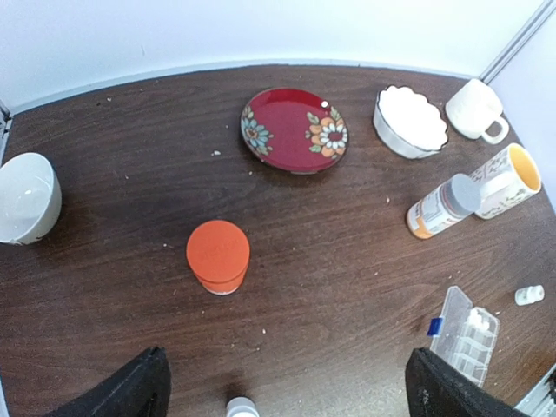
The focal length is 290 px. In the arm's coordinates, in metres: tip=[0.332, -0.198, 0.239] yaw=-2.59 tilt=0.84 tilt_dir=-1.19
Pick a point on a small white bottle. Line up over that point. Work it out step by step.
Small white bottle: pixel (238, 406)
Where the gripper would land: (250, 344)
Error right in the picture ≈ -0.012 m
Error up in the picture ≈ -0.068 m
Picture right, in the arm's axes = (cos(yaw), sin(yaw)) = (cos(-2.59), sin(-2.59)) = (-0.852, -0.524)
Picture up, in the arm's axes = (-sin(yaw), cos(yaw)) = (0.524, -0.852)
Move = error right × picture right + error up × picture up = -0.012 × (-0.852, -0.524) + (-0.068) × (0.524, -0.852) = (-0.025, 0.064) m
Goal = tip + move = (0.332, -0.198) + (-0.025, 0.064) = (0.307, -0.134) m
Length of the move = √((-0.025)² + 0.064²) = 0.069 m
Lined up to begin with (within 0.02 m)? 0.069 ≥ 0.02, so no
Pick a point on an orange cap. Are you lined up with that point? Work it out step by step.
Orange cap: pixel (217, 251)
Where the gripper would land: (250, 344)
Error right in the picture ≈ -0.035 m
Error up in the picture ≈ 0.077 m
Picture right, in the arm's axes = (cos(yaw), sin(yaw)) = (cos(-2.59), sin(-2.59)) = (-0.852, -0.524)
Picture up, in the arm's axes = (-sin(yaw), cos(yaw)) = (0.524, -0.852)
Move = error right × picture right + error up × picture up = -0.035 × (-0.852, -0.524) + 0.077 × (0.524, -0.852) = (0.070, -0.047) m
Goal = tip + move = (0.332, -0.198) + (0.070, -0.047) = (0.402, -0.245) m
Length of the move = √(0.070² + (-0.047)²) = 0.084 m
Lined up (within 0.02 m)? 0.084 ≥ 0.02, so no
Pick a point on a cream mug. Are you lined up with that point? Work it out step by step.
Cream mug: pixel (508, 178)
Where the gripper would land: (250, 344)
Error right in the picture ≈ 0.350 m
Error up in the picture ≈ 0.200 m
Picture right, in the arm's axes = (cos(yaw), sin(yaw)) = (cos(-2.59), sin(-2.59)) = (-0.852, -0.524)
Picture up, in the arm's axes = (-sin(yaw), cos(yaw)) = (0.524, -0.852)
Move = error right × picture right + error up × picture up = 0.350 × (-0.852, -0.524) + 0.200 × (0.524, -0.852) = (-0.193, -0.354) m
Goal = tip + move = (0.332, -0.198) + (-0.193, -0.354) = (0.139, -0.552) m
Length of the move = √((-0.193)² + (-0.354)²) = 0.403 m
Lined up (within 0.02 m)? 0.403 ≥ 0.02, so no
